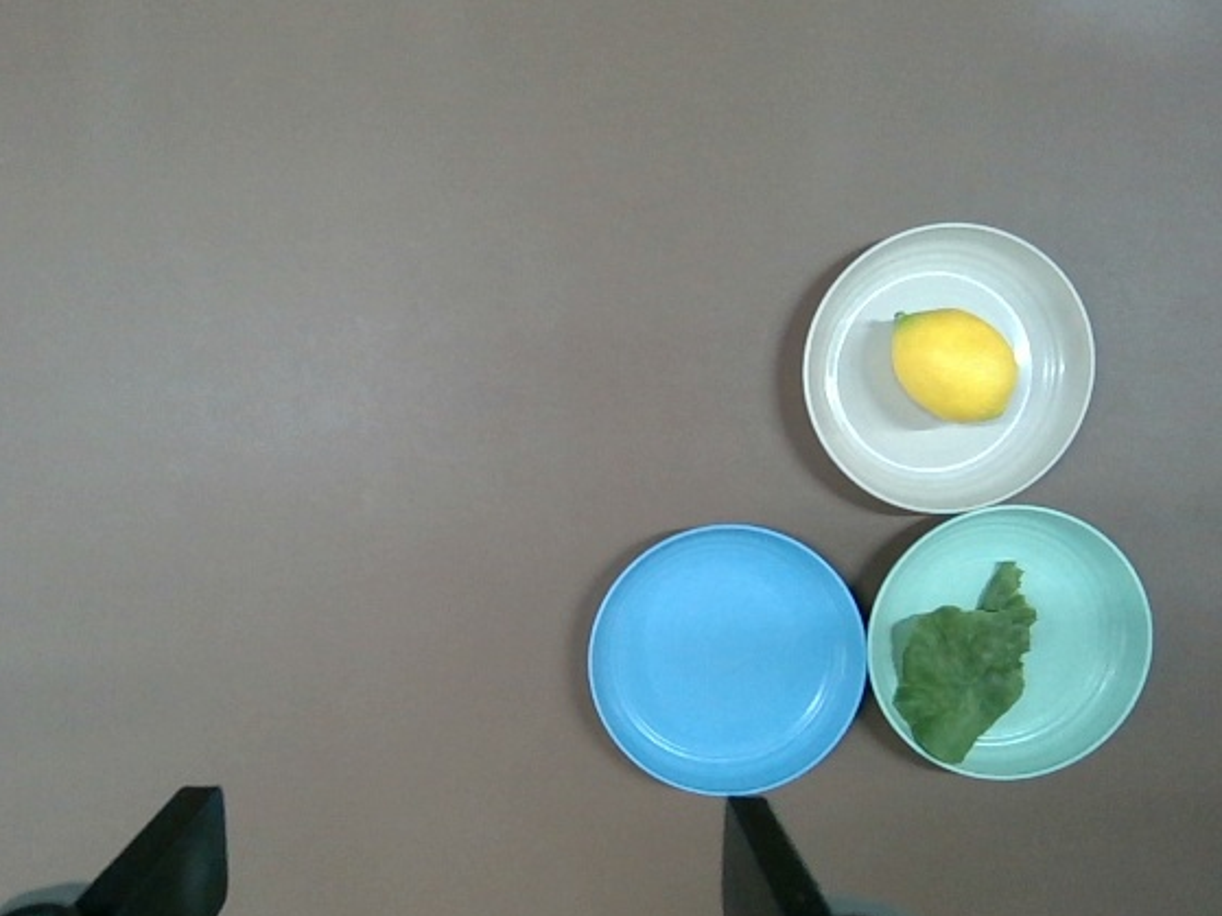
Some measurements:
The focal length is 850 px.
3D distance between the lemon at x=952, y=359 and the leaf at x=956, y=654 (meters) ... 0.211
